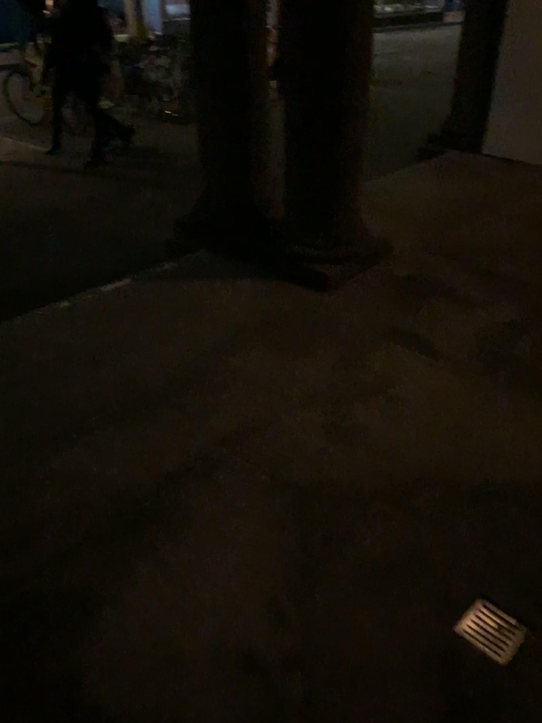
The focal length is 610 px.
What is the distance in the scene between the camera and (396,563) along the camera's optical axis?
1.71m

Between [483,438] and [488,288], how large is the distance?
127cm

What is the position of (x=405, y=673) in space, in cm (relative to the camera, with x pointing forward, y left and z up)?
(145, -32, -74)

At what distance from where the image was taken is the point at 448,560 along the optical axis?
67.9 inches

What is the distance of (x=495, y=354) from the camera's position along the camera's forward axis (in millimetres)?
2629

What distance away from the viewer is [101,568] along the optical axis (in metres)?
1.71

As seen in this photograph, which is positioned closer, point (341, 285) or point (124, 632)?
point (124, 632)

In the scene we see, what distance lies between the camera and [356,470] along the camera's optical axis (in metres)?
2.03

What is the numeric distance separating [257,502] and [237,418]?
0.43 metres

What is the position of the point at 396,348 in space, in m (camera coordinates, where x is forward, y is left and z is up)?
(2.67, -0.55, 0.05)

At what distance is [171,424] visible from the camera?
224cm

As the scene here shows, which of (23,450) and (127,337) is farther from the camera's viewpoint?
(127,337)

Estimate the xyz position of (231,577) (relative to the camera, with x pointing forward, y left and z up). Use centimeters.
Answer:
(168, 11, -59)

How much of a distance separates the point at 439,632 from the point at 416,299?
6.06 feet

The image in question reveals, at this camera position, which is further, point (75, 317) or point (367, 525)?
point (75, 317)

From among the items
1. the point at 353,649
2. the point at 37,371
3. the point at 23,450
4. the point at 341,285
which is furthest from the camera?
the point at 341,285

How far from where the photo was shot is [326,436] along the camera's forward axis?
2.18m

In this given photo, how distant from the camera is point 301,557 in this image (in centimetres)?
174

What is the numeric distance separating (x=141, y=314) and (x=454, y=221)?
2202mm

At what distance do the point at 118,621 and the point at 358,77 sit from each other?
246 cm

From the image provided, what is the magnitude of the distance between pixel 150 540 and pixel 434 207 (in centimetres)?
327

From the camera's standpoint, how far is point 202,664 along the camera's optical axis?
1.47 m

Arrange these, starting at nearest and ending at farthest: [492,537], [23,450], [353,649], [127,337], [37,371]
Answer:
[353,649] < [492,537] < [23,450] < [37,371] < [127,337]
